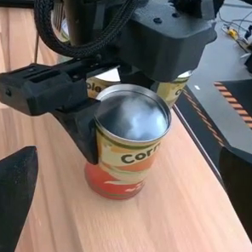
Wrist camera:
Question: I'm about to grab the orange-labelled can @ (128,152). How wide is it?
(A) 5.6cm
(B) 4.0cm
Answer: (A)

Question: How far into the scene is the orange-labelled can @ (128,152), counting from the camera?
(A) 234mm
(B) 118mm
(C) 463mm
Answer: (A)

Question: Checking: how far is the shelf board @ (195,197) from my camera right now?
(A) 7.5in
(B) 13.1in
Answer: (B)

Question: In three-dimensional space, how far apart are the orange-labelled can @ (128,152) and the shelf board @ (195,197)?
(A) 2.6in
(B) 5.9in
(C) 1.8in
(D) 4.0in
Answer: (B)

